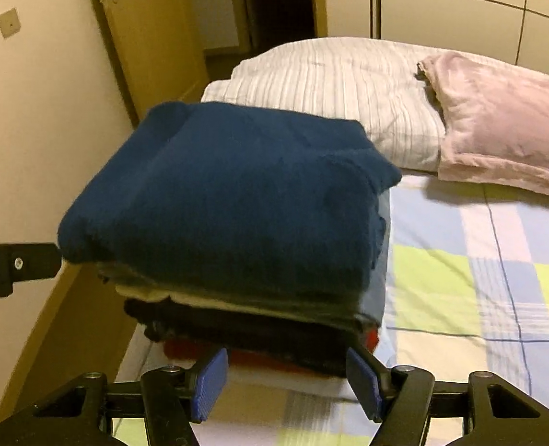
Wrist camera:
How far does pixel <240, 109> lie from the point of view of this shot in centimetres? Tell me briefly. I'd say 36.6 cm.
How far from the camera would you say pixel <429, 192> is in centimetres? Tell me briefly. 68.7 cm from the camera.
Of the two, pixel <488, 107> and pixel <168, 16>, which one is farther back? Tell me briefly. Pixel <168, 16>, I'd say.
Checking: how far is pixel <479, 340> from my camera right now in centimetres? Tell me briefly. I'd say 44.2 cm.
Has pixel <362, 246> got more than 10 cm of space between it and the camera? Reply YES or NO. YES
